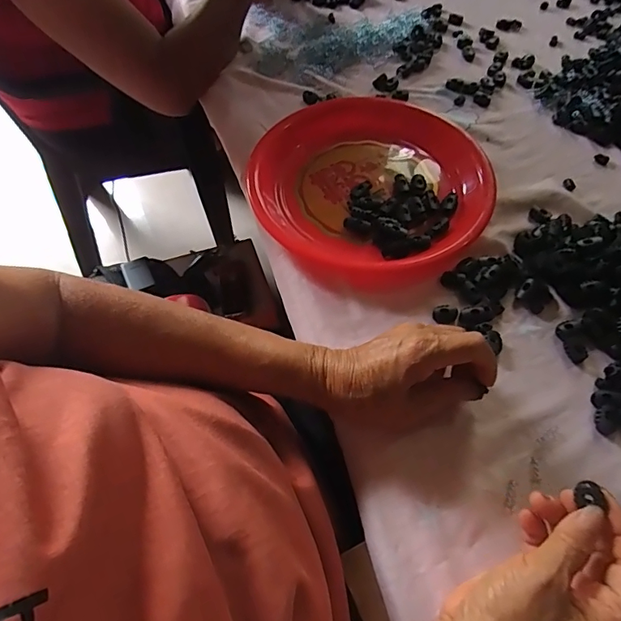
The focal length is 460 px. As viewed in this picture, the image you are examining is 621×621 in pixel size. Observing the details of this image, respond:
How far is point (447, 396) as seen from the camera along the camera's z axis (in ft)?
1.175

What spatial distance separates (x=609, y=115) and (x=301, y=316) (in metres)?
0.452

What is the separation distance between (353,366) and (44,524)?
0.226 metres

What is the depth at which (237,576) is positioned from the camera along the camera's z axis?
24.7 centimetres

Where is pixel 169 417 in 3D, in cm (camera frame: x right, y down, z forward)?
(-9.1, 6.9, 29.6)

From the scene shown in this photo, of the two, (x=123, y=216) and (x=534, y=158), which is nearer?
(x=534, y=158)

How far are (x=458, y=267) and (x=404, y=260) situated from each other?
0.056 meters

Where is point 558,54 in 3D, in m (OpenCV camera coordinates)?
(0.344, -0.354, 0.636)

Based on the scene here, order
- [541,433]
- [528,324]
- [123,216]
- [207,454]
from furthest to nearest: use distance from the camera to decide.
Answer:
1. [123,216]
2. [528,324]
3. [541,433]
4. [207,454]

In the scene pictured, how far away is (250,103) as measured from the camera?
0.584 m

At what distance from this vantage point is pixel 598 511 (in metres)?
0.281

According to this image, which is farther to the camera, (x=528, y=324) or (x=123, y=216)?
(x=123, y=216)

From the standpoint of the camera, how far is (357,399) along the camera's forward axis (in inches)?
13.59

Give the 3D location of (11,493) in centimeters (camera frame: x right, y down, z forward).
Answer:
(-11.1, 6.8, 17.1)

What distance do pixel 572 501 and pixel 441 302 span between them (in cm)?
19.8

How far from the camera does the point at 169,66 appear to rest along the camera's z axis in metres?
0.618

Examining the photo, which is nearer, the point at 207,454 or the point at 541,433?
the point at 207,454

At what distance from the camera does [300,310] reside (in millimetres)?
436

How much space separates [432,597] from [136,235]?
1173 mm

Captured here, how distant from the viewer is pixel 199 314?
0.362 m

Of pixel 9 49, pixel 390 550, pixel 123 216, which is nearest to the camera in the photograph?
pixel 390 550

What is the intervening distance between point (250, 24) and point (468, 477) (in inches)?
26.82

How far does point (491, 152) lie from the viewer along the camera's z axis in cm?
54.3
